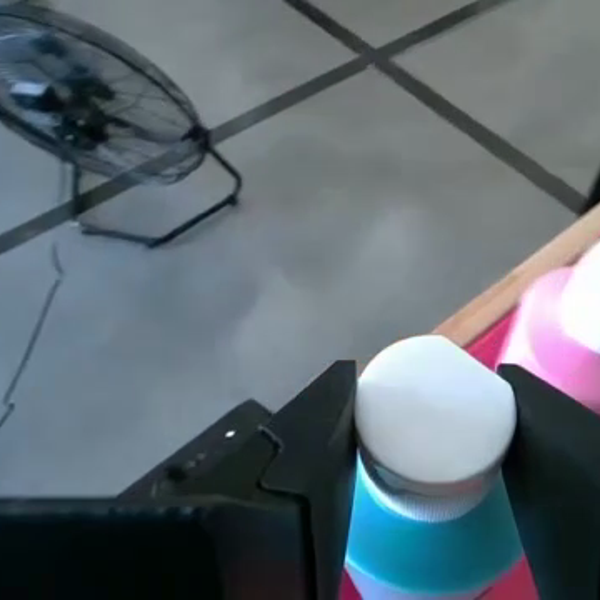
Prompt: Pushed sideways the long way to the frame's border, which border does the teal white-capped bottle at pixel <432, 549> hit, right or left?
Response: Left.

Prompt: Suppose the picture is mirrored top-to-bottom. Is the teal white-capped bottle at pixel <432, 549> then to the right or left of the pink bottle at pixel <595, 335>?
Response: Left.

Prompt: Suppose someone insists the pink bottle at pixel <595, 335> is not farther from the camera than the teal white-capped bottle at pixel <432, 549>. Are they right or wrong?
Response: Wrong.

